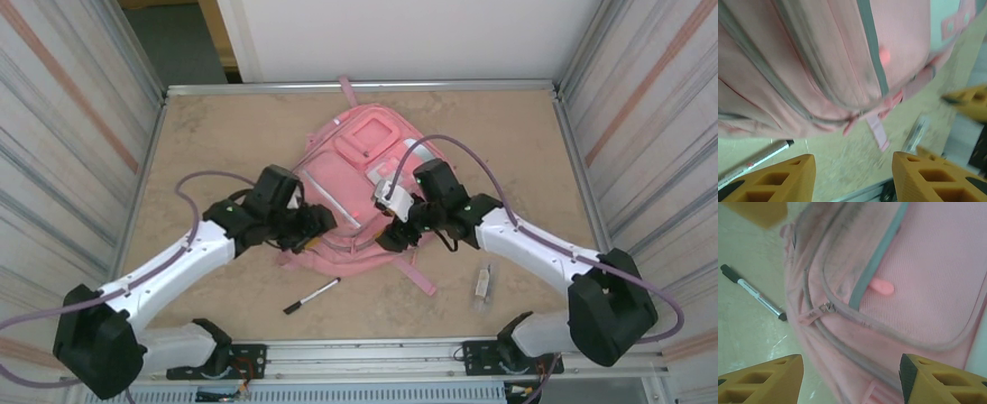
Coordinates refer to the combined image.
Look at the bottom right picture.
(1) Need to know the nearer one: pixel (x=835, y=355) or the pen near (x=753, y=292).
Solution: Pixel (x=835, y=355) is in front.
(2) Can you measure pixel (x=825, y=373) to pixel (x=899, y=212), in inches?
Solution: Around 7.6 in, point to point.
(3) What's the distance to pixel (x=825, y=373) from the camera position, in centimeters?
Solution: That's 18.9 cm.
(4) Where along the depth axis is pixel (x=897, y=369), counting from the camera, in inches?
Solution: Roughly 6.1 in.
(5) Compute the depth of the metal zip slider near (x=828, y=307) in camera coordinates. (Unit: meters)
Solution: I'd say 0.154 m.
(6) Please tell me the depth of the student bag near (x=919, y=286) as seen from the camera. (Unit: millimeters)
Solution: I'd estimate 155 mm.
